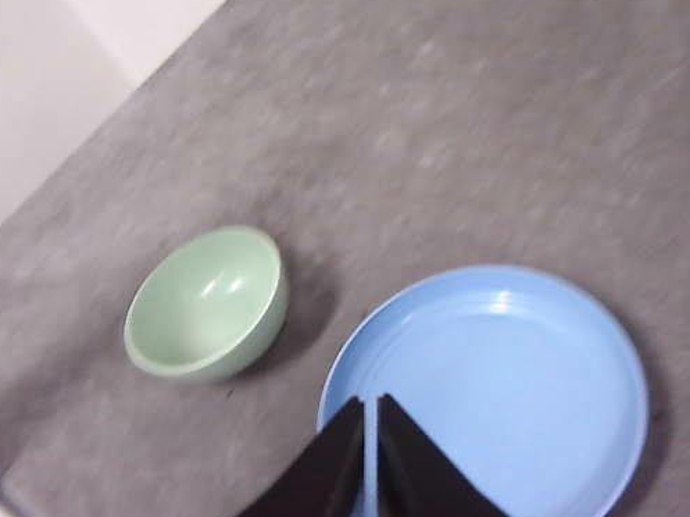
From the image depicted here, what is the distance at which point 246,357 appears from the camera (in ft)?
1.502

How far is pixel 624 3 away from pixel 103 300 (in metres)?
0.574

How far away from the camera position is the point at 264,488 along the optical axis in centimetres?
42.3

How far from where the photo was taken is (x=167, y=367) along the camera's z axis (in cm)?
46.2

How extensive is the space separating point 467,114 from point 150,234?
0.342 meters

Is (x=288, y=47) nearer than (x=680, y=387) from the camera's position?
No

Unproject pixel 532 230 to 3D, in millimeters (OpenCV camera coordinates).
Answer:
(142, -22, 469)

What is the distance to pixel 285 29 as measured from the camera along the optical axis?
2.718 feet

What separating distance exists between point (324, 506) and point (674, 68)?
546 millimetres

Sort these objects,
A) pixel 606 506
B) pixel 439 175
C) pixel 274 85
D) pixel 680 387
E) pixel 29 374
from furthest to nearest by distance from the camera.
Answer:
pixel 274 85
pixel 29 374
pixel 439 175
pixel 680 387
pixel 606 506

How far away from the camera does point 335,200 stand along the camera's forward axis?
579 millimetres

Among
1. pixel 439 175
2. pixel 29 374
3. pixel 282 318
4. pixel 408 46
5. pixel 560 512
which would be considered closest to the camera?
pixel 560 512

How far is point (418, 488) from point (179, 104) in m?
0.793

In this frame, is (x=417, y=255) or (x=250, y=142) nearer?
(x=417, y=255)

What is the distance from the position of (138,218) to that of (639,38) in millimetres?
526

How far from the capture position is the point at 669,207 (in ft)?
1.419

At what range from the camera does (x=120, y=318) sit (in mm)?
594

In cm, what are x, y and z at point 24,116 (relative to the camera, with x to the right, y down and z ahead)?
(-68.5, -30.5, 137.8)

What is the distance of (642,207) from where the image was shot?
0.442 m

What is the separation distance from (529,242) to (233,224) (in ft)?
0.955

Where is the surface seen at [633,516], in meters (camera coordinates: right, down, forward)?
(0.153, 0.137, 0.327)

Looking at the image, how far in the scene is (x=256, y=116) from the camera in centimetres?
72.3

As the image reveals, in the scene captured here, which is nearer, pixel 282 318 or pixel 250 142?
pixel 282 318
